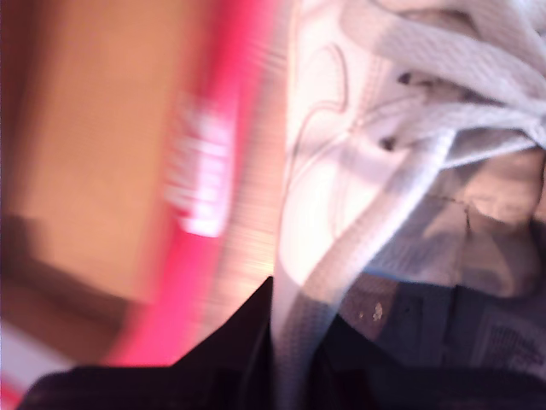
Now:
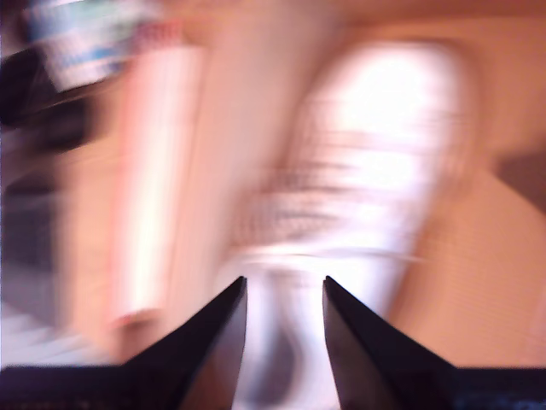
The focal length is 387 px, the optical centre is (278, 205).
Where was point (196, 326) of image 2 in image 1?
on the gripper
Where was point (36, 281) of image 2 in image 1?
out of view
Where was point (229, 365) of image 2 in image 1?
on the gripper
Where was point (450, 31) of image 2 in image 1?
out of view
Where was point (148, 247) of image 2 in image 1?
out of view
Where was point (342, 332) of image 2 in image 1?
on the gripper
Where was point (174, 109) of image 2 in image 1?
out of view
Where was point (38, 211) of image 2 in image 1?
out of view
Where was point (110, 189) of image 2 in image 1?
out of view
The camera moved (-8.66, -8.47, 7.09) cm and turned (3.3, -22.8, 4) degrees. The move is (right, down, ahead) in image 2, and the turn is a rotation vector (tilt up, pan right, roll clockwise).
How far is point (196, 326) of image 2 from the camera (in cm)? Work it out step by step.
Same point in image 1: it moves with the camera, so can't triangulate
Depth by eye: about 9.4 cm
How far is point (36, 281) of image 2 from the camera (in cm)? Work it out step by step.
Same point in image 1: out of view, so can't triangulate
Depth by eye: about 68.3 cm
